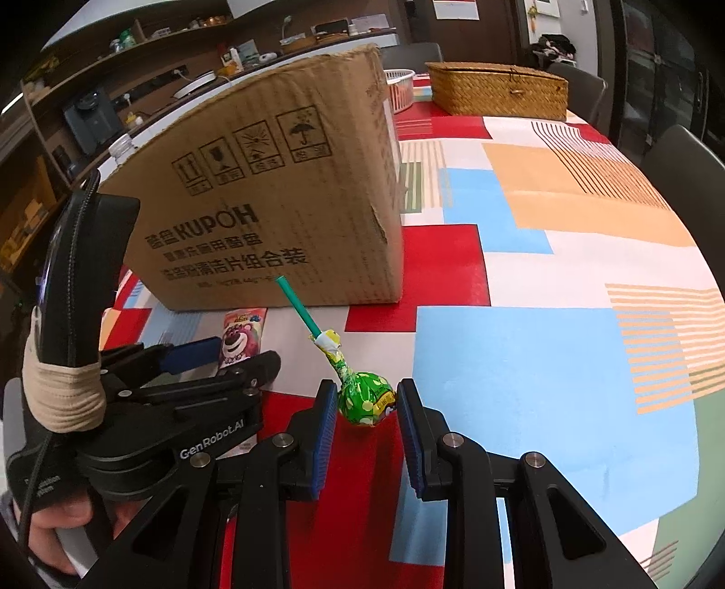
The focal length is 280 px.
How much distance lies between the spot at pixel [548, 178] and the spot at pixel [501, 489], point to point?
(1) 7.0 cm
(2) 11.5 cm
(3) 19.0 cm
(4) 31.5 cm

(4) 31.5 cm

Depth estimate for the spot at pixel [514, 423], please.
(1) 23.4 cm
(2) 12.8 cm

(2) 12.8 cm

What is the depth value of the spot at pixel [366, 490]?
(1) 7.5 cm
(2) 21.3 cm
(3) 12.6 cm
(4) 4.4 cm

(3) 12.6 cm

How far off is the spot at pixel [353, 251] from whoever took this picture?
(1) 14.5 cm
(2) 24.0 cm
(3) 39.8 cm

(1) 14.5 cm

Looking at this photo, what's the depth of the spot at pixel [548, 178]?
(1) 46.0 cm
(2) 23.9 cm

(2) 23.9 cm

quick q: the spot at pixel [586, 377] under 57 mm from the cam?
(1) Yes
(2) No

(2) No

